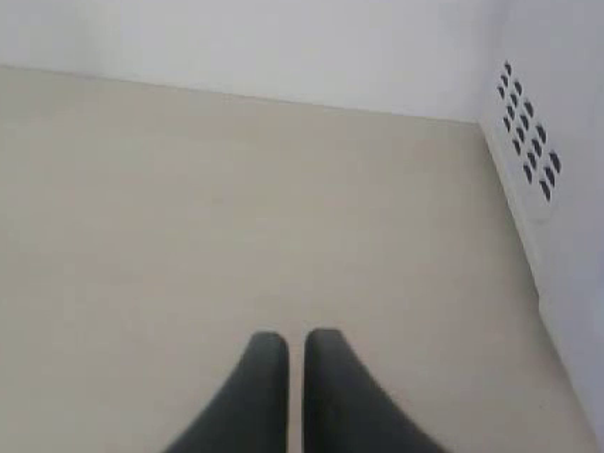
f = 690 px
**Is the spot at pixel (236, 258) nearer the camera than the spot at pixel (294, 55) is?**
yes

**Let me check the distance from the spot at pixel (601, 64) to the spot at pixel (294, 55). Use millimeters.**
308 millimeters

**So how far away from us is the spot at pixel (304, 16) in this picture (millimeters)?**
595 millimeters

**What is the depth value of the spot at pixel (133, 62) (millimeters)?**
633 millimeters

